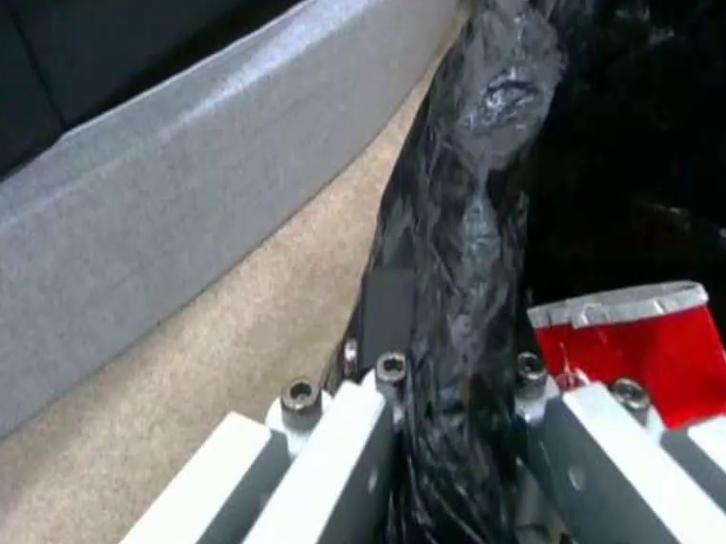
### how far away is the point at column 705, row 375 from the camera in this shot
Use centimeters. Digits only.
20.0

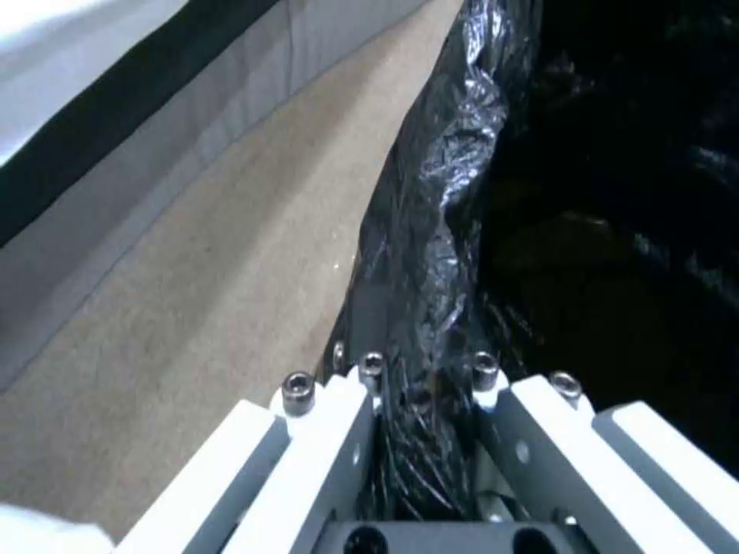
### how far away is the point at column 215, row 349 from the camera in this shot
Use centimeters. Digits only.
46.2

